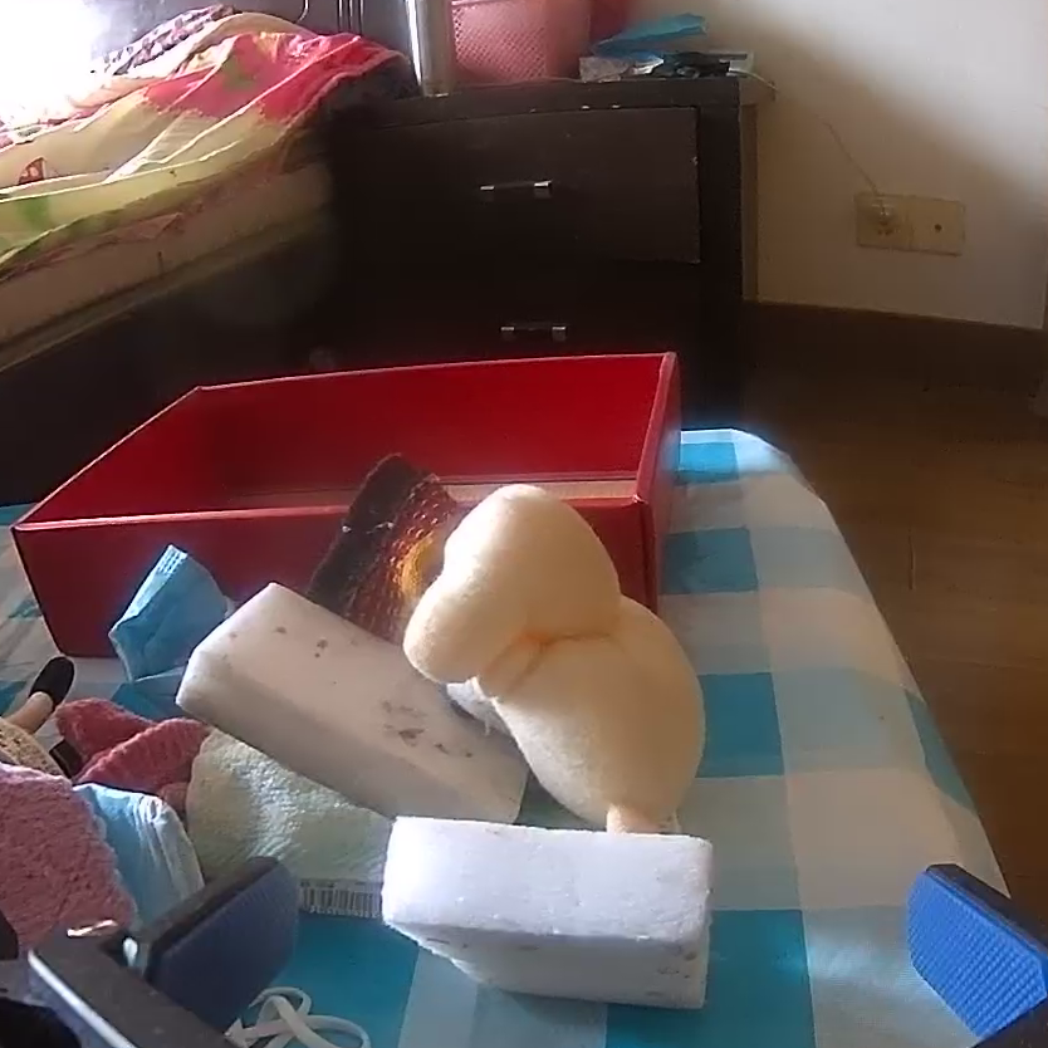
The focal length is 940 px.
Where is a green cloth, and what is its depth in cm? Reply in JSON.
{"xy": [269, 803], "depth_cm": 25.5}
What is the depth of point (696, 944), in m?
0.155
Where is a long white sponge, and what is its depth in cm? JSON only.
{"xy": [343, 698], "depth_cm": 25.0}
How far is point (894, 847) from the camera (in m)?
0.277
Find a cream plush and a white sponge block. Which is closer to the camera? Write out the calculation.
Cream plush: at (582, 660), depth: about 24.3 cm
White sponge block: at (557, 912), depth: about 15.6 cm
Depths: 15.6 < 24.3
Closer: white sponge block
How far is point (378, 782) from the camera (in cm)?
24.2
